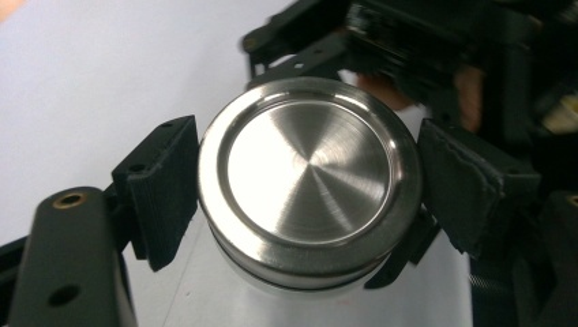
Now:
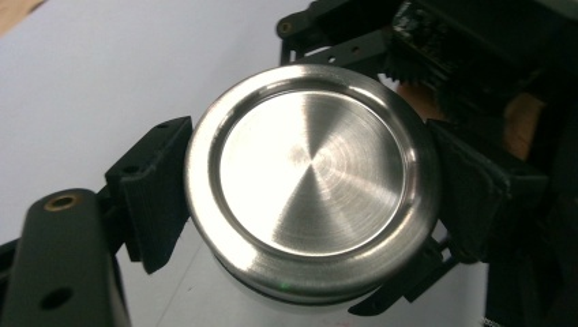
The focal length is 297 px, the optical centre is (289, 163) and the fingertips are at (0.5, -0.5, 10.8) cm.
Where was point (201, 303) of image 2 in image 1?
[201, 305]
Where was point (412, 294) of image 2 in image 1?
[415, 258]
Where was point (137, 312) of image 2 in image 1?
[140, 317]
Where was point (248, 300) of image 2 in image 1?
[254, 294]
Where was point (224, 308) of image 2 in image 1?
[226, 307]
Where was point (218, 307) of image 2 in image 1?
[220, 306]
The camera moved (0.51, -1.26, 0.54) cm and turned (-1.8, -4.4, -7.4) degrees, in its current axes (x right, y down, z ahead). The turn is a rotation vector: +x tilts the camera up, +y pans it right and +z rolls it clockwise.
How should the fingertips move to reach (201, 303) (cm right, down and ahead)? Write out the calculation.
Match in image 1: (201, 305)
Lens distortion: small
Without the rotation = (201, 305) rotated by (1.8, 4.4, 7.4) degrees = (210, 280)
Disparity in y = 280 − 303 = -23 px
Pixels from centre = 280 − 163 = 117 px
Depth = (focal length × move down − pixels from centre × move ahead) ÷ disparity = (297 × (-1.26) − 117 × 0.54) ÷ (-23) = (-374.22 − 63.18) ÷ (-23) = -437.4 ÷ (-23) = 19.0 cm
Right of the camera = (x − centre x) × depth ÷ focal length = (201 − 289) × 19.0 ÷ 297 = -5.6 cm
Down from the camera = (y − centre y) × depth ÷ focal length = (303 − 163) × 19.0 ÷ 297 = 9.0 cm
From the fingertips = (right, down, depth) − fingertips = (-5.6, 9.0, 19.0) − (0.5, -0.5, 10.8) = (-6.1, 9.5, 8.2) cm
Would the fingertips close on that exact spot? no
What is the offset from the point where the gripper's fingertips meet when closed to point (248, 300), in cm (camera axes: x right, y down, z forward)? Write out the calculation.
Match in image 1: (254, 294)
Lens distortion: small
Without the rotation = (254, 294) rotated by (1.8, 4.4, 7.4) degrees = (262, 278)
Disparity in y = 278 − 300 = -22 px
Pixels from centre = 278 − 163 = 115 px
Depth = (focal length × move down − pixels from centre × move ahead) ÷ disparity = (297 × (-1.26) − 115 × 0.54) ÷ (-22) = (-374.22 − 62.1) ÷ (-22) = -436.32 ÷ (-22) = 19.8 cm
Right of the camera = (x − centre x) × depth ÷ focal length = (248 − 289) × 19.8 ÷ 297 = -2.7 cm
Down from the camera = (y − centre y) × depth ÷ focal length = (300 − 163) × 19.8 ÷ 297 = 9.1 cm
From the fingertips = (right, down, depth) − fingertips = (-2.7, 9.1, 19.8) − (0.5, -0.5, 10.8) = (-3.2, 9.6, 9.0) cm
Would the fingertips close on that exact spot? no
